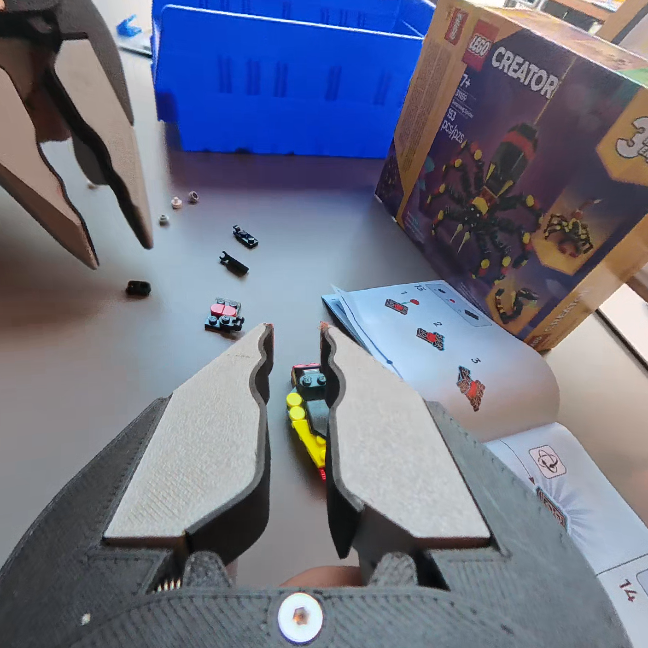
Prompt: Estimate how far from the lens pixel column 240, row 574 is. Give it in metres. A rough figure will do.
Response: 0.14 m

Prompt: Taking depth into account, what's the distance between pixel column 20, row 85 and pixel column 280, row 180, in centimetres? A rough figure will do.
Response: 19 cm

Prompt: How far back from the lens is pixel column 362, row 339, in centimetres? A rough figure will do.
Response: 22 cm

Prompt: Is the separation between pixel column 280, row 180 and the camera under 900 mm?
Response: Yep

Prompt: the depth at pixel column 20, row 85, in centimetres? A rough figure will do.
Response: 20 cm

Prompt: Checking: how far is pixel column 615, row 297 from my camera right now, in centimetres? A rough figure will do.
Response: 32 cm

